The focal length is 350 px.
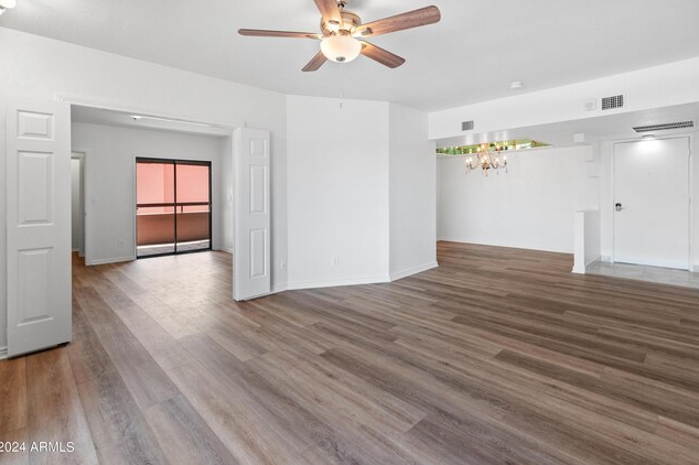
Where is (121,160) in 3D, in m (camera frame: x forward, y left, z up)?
(7.23, 4.78, 1.52)

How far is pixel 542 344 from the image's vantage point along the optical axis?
3.14 metres

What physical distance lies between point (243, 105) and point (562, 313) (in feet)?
15.2

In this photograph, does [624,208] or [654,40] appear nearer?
[654,40]

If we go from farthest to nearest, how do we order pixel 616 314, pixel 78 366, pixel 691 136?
1. pixel 691 136
2. pixel 616 314
3. pixel 78 366

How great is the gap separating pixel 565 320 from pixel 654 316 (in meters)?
1.04

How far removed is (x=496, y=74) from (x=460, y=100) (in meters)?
1.16

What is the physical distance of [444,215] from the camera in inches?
413

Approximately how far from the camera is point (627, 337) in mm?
3279

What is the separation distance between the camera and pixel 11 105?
2824 millimetres

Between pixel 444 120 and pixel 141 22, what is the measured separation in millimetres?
4536

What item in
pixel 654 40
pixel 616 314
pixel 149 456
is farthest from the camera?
pixel 616 314

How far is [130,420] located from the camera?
2.05 m

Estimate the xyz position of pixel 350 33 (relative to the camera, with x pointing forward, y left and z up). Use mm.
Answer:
(2549, -4, 1468)

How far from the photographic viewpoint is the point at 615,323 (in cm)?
365

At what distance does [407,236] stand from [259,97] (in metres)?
3.09

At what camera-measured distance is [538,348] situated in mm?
3050

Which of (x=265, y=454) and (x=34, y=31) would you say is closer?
(x=265, y=454)

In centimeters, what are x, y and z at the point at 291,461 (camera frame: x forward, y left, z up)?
(173, 29, -115)

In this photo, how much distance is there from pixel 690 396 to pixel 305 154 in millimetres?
4551

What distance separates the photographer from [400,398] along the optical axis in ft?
7.51

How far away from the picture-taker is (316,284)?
513cm

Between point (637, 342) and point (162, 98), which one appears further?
point (162, 98)
